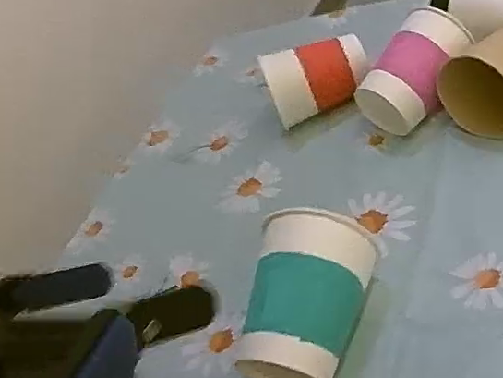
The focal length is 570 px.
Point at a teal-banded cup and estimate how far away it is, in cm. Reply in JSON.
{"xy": [315, 267], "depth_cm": 30.4}
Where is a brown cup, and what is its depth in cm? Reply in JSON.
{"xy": [484, 88], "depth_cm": 41.3}
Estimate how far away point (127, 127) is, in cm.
102.3
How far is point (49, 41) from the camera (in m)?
0.865
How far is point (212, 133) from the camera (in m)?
0.589
